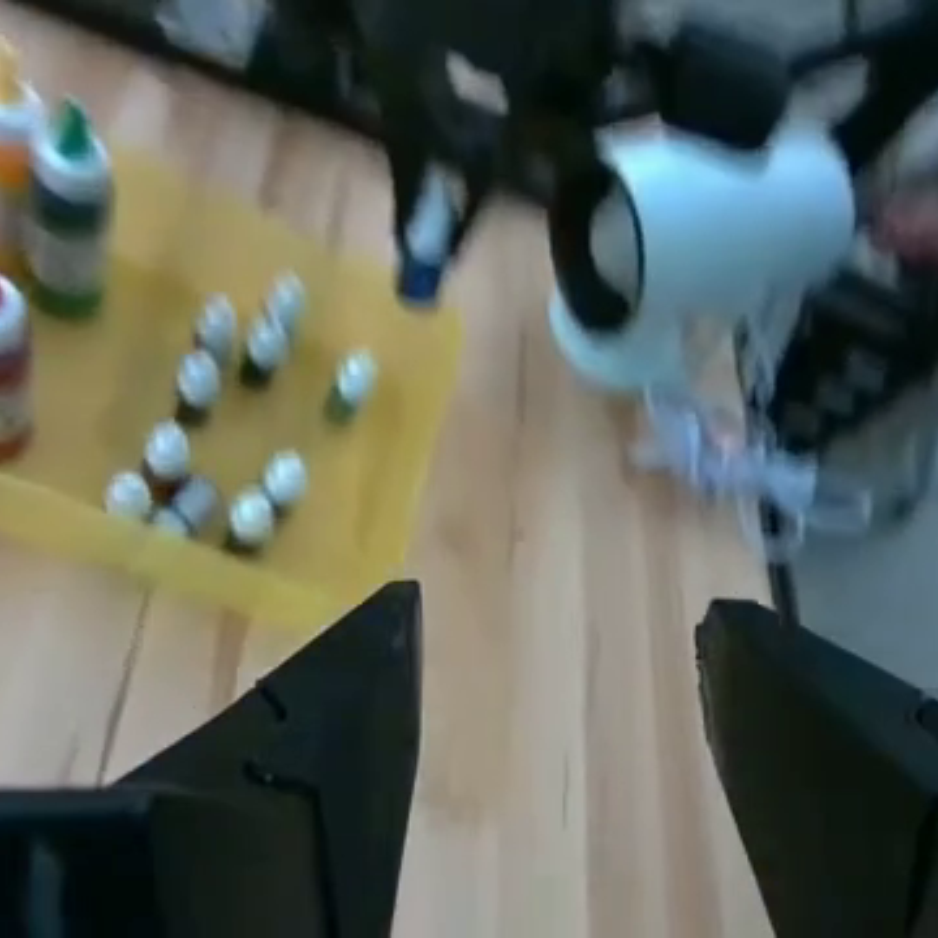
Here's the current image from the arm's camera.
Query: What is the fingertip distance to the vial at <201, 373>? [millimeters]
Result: 325 mm
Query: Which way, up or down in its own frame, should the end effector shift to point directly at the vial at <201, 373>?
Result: down
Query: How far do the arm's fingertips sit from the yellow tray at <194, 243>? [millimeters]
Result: 403 mm
